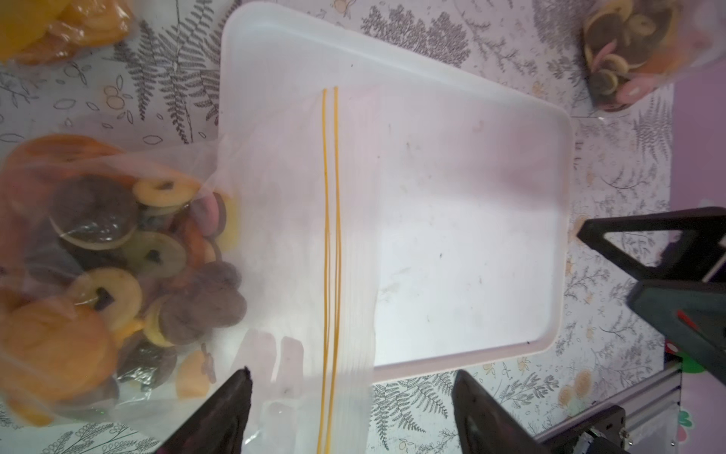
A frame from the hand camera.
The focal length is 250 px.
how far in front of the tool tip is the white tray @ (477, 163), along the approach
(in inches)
Looks like 8.0 in.
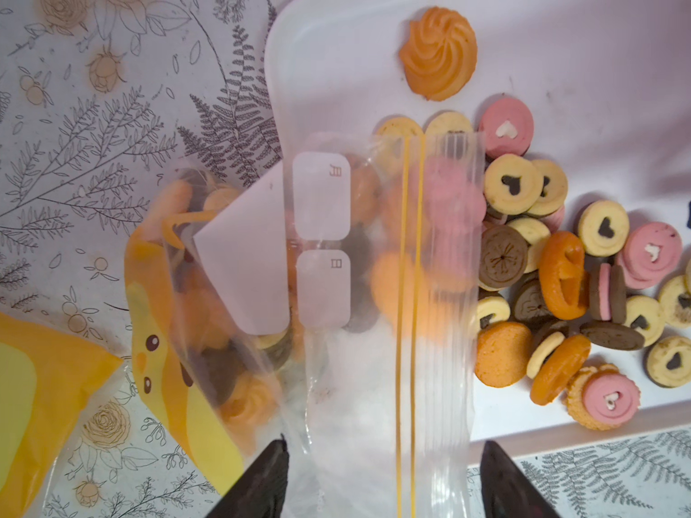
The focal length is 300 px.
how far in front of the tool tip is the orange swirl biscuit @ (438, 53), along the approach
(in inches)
Looks like 5.2 in.
